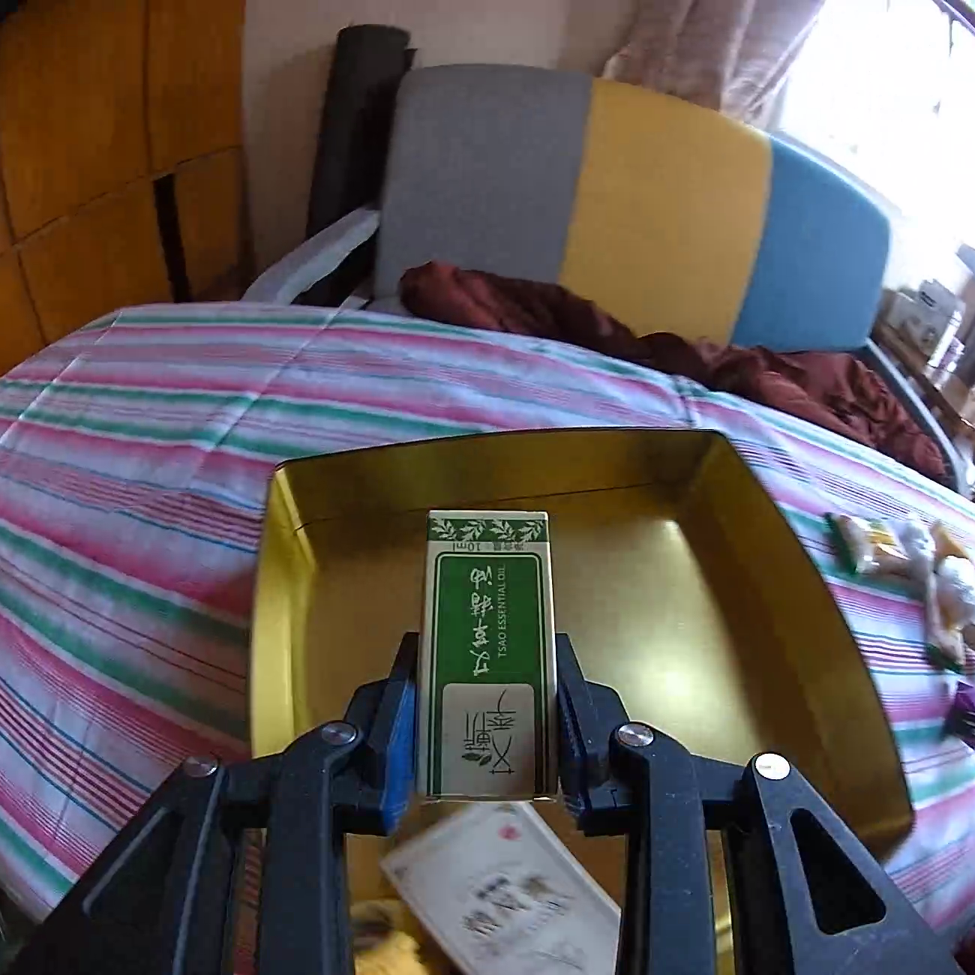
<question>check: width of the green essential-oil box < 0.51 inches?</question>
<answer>No</answer>
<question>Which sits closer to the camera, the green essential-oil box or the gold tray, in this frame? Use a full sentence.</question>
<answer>Measured from the camera, the closer of the green essential-oil box and the gold tray is the green essential-oil box.</answer>
